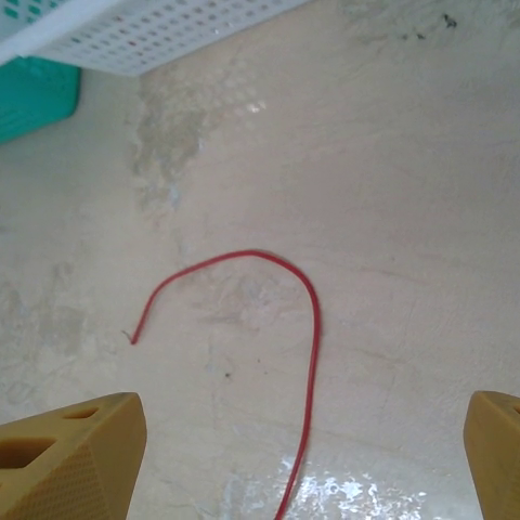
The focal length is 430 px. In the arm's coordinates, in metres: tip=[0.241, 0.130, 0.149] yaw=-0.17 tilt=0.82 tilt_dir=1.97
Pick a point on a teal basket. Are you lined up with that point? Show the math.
Teal basket: at (5, 102)
Where the gripper would land, going straight down: (444, 372)
Error right in the picture ~ -0.325 m
Error up in the picture ~ 0.210 m
Picture right, in the arm's axes = (cos(yaw), sin(yaw)) = (cos(-0.17), sin(-0.17)) = (0.986, -0.169)
Picture up, in the arm's axes = (-sin(yaw), cos(yaw)) = (0.169, 0.986)
Move = error right * picture right + error up * picture up = -0.325 * (0.986, -0.169) + 0.210 * (0.169, 0.986) = (-0.285, 0.262) m
New position = tip + move = (0.241, 0.130) + (-0.285, 0.262) = (-0.044, 0.392) m
Length of the move = sqrt((-0.285)**2 + 0.262**2) = 0.387 m
Lined up (within 0.02 m)? 0.387 >= 0.02, so no
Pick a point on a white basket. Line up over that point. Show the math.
White basket: at (116, 37)
Where the gripper would land, going straight down: (444, 372)
Error right in the picture ~ -0.182 m
Error up in the picture ~ 0.212 m
Picture right, in the arm's axes = (cos(yaw), sin(yaw)) = (cos(-0.17), sin(-0.17)) = (0.986, -0.169)
Picture up, in the arm's axes = (-sin(yaw), cos(yaw)) = (0.169, 0.986)
Move = error right * picture right + error up * picture up = -0.182 * (0.986, -0.169) + 0.212 * (0.169, 0.986) = (-0.144, 0.240) m
New position = tip + move = (0.241, 0.130) + (-0.144, 0.240) = (0.097, 0.370) m
Length of the move = sqrt((-0.144)**2 + 0.240**2) = 0.280 m
Lined up to begin with (within 0.02 m)? 0.280 >= 0.02, so no
